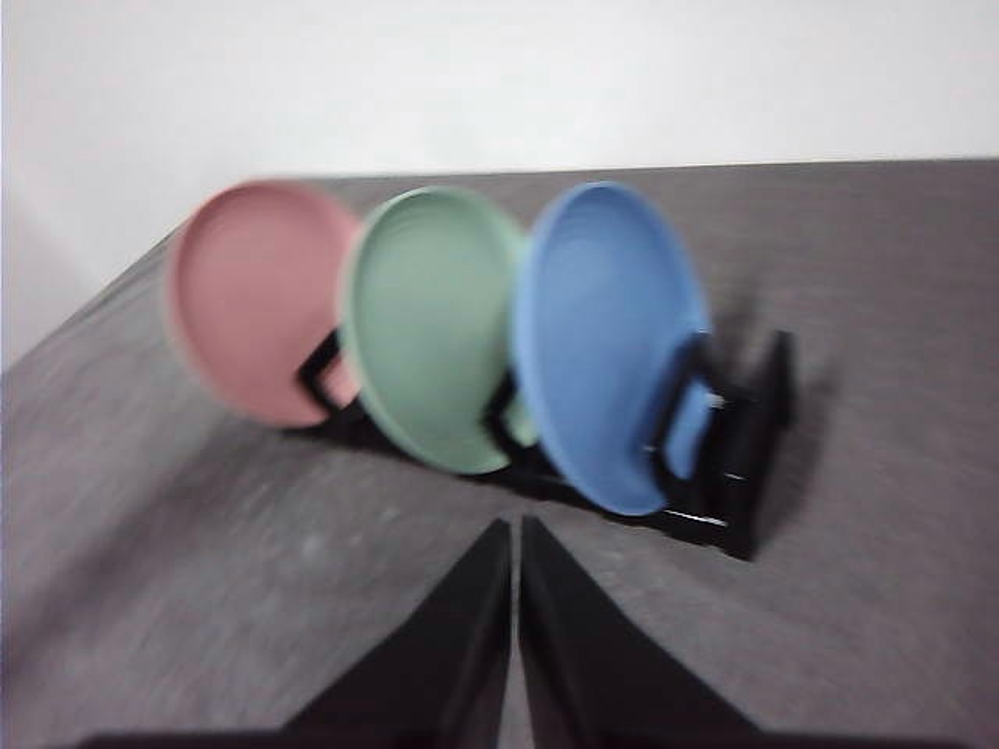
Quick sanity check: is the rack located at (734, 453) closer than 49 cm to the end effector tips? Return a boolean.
true
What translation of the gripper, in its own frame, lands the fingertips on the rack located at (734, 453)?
right: 12.0 cm / down: 10.8 cm / forward: 23.7 cm
